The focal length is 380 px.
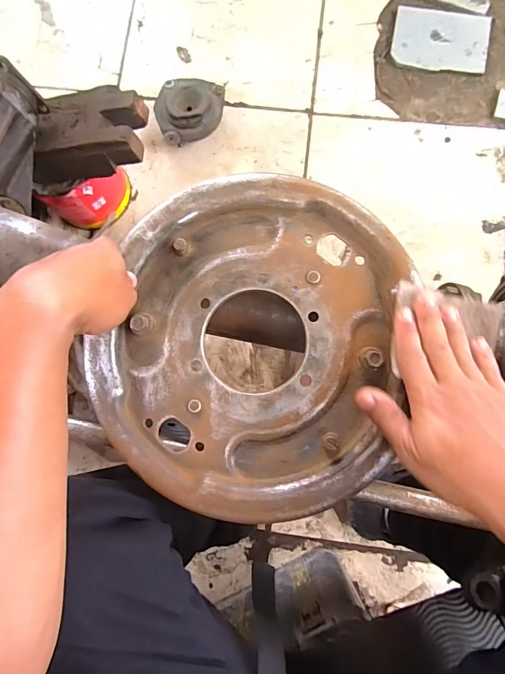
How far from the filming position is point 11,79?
0.499 m

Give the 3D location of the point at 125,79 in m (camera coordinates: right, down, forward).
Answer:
(-0.260, -0.528, 0.781)

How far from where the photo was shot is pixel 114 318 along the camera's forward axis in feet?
0.903

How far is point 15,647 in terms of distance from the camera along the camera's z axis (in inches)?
7.09

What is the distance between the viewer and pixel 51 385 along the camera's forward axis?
0.725 feet

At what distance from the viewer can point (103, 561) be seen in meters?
0.243

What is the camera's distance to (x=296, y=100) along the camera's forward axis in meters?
0.766

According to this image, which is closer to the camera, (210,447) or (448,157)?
(210,447)

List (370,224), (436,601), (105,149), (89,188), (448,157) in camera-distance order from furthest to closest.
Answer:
(448,157) → (89,188) → (105,149) → (436,601) → (370,224)

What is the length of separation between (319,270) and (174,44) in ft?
2.422

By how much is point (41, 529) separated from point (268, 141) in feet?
2.493

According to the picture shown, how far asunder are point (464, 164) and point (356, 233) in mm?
562

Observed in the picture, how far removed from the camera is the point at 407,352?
1.000 feet

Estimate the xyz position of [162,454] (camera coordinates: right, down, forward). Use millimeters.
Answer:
(-79, 104, 337)

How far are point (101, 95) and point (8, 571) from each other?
59.7cm

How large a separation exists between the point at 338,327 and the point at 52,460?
0.789ft

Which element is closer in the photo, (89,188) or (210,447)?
(210,447)

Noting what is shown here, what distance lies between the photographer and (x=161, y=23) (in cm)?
79.7

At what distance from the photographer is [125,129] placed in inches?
20.82

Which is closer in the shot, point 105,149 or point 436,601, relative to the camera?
point 436,601

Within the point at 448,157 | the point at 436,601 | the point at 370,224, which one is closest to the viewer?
the point at 370,224

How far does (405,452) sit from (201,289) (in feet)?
0.712

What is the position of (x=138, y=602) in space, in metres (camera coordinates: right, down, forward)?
(-0.076, 0.176, 0.252)
